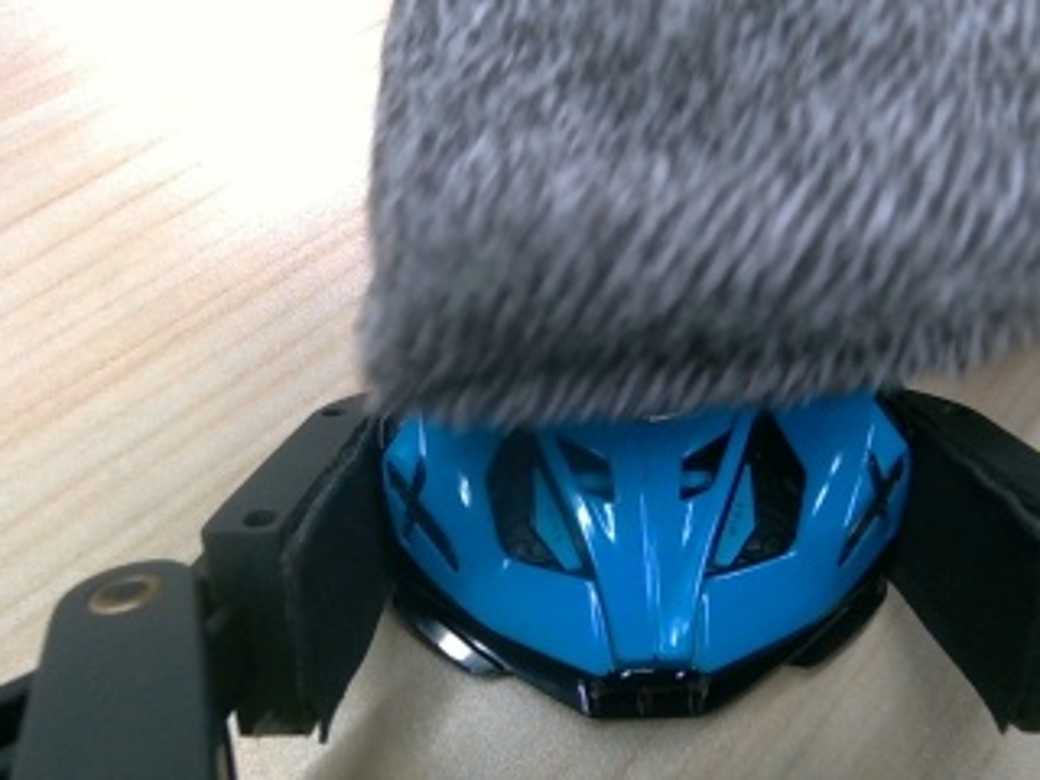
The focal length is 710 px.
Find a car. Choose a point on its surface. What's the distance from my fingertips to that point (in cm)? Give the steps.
Where the fingertips would meet: at (629, 437), depth ≈ 11.4 cm
Car: at (638, 557), depth ≈ 7.4 cm
Ahead = object depth − fingertip depth = 7.4 − 11.4 = -4.0 cm
Right of the fingertips ≈ -0.2 cm
Down from the fingertips ≈ 1.0 cm
Straight-line distance = √(ahead² + right² + down²) = √((-4.0)² + (-0.2)² + 1.0²) = 4.1 cm
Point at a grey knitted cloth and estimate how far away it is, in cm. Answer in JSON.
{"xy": [729, 203], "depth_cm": 6.4}
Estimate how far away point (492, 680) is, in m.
0.095
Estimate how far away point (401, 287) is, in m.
0.065
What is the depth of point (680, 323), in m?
0.066
